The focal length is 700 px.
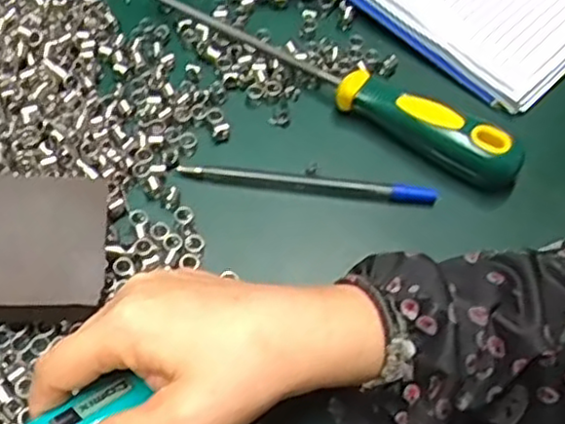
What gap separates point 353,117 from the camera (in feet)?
1.401

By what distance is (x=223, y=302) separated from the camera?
0.856 ft

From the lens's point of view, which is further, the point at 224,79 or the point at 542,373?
the point at 224,79

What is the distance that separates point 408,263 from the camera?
291mm

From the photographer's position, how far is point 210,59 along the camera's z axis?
17.54 inches

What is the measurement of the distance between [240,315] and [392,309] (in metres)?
0.059

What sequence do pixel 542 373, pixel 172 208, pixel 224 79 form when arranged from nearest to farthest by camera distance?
pixel 542 373 < pixel 172 208 < pixel 224 79

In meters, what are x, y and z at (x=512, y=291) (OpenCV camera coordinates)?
(0.091, 0.032, 0.293)

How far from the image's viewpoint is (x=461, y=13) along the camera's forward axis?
0.493 m

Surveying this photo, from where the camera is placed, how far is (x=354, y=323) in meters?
0.268

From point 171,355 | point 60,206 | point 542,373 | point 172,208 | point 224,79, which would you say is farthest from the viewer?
point 224,79

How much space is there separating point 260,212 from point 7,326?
0.482 ft

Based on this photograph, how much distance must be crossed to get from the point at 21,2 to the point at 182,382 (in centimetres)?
30.9

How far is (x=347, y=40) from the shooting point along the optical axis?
460mm

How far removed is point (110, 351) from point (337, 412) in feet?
0.356

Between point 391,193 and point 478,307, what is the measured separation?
131 mm

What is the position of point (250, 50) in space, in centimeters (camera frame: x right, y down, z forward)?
(-2.0, -10.0, 44.3)

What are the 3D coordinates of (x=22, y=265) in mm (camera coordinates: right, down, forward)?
(-122, 25, 319)

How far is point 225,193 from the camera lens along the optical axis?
15.39 inches

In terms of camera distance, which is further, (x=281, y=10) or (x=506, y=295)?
(x=281, y=10)

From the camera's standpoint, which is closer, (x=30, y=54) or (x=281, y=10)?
(x=30, y=54)

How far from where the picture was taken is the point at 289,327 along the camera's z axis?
0.845 feet
